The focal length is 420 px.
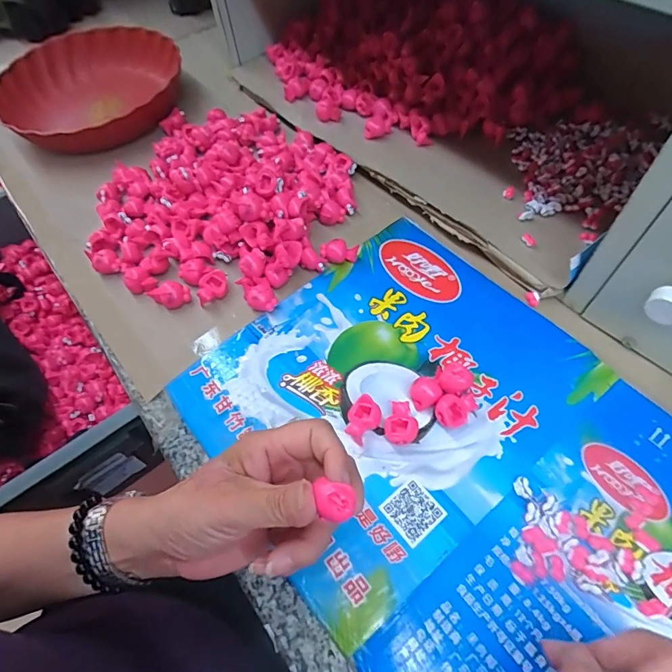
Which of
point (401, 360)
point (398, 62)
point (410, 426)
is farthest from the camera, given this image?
point (398, 62)

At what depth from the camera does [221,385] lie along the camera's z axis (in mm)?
359

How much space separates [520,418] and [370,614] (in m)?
0.179

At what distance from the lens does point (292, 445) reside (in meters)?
0.243

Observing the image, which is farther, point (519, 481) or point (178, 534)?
point (519, 481)

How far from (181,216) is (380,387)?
0.897 ft

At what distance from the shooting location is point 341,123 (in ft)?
1.729

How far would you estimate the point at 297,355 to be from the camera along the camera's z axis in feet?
1.215

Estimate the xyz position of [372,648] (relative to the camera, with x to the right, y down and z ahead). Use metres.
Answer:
(0.023, 0.194, 0.258)

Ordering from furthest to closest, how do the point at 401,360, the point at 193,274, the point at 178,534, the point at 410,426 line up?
the point at 193,274
the point at 401,360
the point at 410,426
the point at 178,534

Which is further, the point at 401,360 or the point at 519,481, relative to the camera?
the point at 401,360

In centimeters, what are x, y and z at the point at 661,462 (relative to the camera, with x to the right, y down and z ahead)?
(23.9, 9.3, 30.6)

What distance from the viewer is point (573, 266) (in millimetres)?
350

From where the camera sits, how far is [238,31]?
2.224 feet

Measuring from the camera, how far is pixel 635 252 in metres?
0.303

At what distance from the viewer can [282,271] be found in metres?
0.396

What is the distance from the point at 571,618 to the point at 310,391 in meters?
0.232

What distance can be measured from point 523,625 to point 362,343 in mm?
226

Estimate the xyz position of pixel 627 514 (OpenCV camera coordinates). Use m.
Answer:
(0.201, 0.123, 0.287)

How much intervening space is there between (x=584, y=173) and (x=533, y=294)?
0.528 ft

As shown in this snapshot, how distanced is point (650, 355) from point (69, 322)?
73.3cm

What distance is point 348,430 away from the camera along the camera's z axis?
31.5 cm

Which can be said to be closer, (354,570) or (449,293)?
(354,570)
